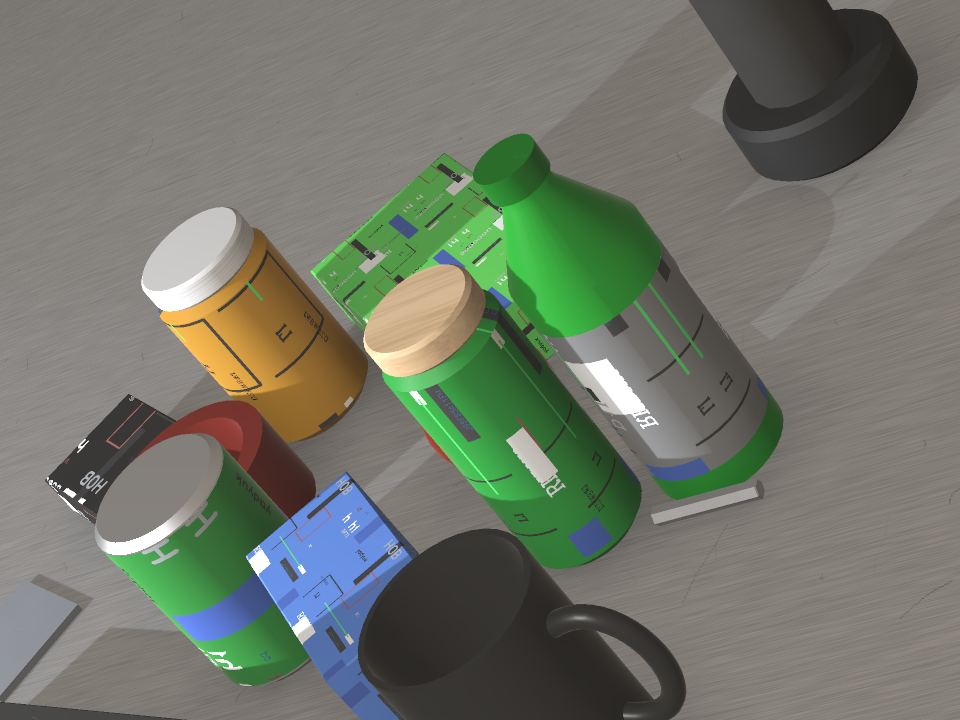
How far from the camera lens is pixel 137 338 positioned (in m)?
1.52

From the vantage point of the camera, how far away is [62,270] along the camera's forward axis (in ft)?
5.42

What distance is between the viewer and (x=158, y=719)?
1134 millimetres

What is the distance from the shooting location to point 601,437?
1.11 meters

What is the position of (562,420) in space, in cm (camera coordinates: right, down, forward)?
(3.6, 2.6, 108.0)

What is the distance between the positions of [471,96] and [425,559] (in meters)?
0.55

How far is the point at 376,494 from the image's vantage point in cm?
125.3

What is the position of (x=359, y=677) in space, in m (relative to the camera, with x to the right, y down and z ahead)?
(-0.051, 0.134, 1.044)

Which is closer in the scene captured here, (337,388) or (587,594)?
(587,594)

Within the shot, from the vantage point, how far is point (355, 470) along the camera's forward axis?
1280 mm

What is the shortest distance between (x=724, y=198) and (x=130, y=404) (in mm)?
370

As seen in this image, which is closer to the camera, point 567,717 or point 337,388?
point 567,717

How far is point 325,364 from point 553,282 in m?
0.29

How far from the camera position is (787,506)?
1068mm

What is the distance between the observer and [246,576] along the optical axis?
3.773ft

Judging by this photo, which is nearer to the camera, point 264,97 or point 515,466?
point 515,466

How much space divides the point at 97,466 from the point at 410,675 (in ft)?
1.37
